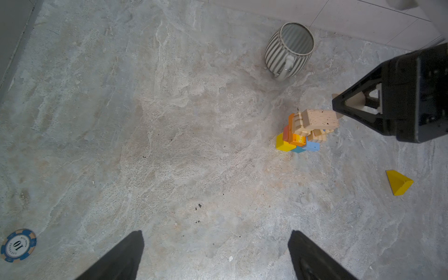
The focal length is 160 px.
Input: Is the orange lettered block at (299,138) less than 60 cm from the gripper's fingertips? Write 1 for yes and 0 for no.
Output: 1
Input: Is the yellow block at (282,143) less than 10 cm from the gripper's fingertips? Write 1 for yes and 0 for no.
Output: 0
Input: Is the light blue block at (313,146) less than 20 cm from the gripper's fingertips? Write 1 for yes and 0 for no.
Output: 0
